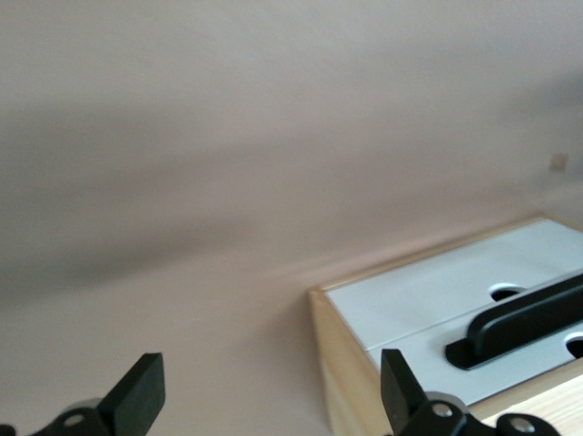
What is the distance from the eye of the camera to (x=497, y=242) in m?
0.449

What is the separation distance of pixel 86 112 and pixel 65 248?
121 mm

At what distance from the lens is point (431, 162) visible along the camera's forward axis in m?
0.412

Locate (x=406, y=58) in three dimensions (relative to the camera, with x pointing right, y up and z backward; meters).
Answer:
(0.114, 0.158, -0.360)

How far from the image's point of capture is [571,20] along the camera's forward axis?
40.2 centimetres

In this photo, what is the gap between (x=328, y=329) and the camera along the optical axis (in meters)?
0.393

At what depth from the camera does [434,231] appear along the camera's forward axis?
44.7 centimetres

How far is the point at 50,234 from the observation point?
31.9 cm

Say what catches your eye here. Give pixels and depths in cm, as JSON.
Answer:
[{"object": "handle", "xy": [533, 319], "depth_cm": 29.8}]

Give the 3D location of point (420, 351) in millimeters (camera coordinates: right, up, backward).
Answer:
(110, -114, -310)

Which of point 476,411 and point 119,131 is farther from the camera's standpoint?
point 119,131

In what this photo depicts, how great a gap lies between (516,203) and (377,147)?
23.0cm

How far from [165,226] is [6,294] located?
0.480ft

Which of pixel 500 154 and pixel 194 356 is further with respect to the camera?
pixel 500 154

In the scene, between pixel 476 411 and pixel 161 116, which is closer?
pixel 476 411

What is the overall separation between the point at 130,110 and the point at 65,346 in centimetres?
23.6

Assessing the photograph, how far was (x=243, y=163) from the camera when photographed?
348 millimetres

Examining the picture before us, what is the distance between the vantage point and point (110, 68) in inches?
11.43
